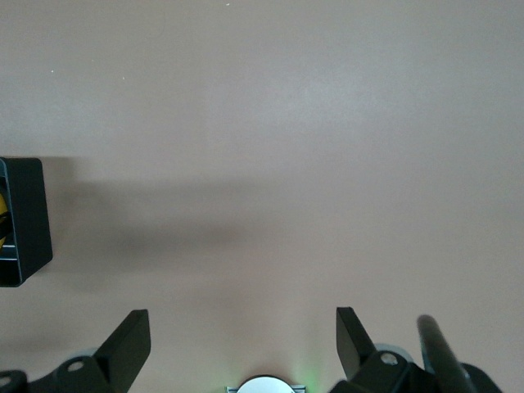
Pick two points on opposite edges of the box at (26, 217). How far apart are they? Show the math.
Physical size ≈ 22.8 cm
Endpoints: (26, 158), (26, 279)
Apparent size = 279 - 158 = 121 px
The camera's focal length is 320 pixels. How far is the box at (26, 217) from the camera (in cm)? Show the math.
Depth = focal length · physical size / apparent size = 320 · 22.8 / 121 = 60.3 cm
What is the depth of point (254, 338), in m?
0.713
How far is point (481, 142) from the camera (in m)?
0.612
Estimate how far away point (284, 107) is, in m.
0.608
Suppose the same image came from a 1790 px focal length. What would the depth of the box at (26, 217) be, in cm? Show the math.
Depth = focal length · physical size / apparent size = 1790 · 22.8 / 121 = 337.3 cm
